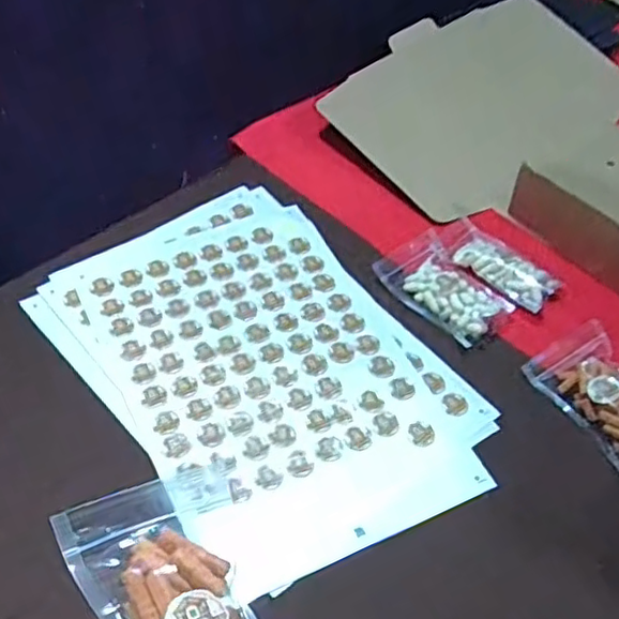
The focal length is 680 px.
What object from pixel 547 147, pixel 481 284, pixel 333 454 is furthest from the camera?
pixel 547 147

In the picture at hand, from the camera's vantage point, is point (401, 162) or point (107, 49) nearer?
point (107, 49)

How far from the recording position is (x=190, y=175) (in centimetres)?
101.3

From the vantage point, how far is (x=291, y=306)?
0.865 m

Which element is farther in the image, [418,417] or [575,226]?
[575,226]

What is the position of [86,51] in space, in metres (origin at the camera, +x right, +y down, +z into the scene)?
(-0.276, -0.307, 0.906)

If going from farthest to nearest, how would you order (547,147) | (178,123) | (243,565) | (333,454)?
(547,147)
(178,123)
(333,454)
(243,565)

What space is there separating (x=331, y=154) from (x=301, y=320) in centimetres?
28.1

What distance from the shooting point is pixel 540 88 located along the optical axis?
1142 mm

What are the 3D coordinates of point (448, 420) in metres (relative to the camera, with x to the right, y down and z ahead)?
(0.157, 0.128, 0.766)

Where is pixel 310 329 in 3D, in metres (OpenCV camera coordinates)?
(0.000, 0.029, 0.842)

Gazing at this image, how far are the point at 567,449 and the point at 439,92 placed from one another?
26.54 inches

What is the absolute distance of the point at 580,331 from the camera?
0.807 metres

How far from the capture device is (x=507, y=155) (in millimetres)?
1154

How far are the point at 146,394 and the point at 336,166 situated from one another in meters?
0.440

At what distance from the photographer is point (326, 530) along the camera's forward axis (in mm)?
668

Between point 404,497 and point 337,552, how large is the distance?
0.095 meters

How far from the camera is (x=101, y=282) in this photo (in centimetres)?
87.0

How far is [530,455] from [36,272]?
63.6 centimetres

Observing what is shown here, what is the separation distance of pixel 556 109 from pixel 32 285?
0.812m

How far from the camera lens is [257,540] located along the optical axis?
2.146 feet

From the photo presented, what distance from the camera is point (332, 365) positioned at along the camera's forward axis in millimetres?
808

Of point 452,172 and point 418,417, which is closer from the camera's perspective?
point 418,417
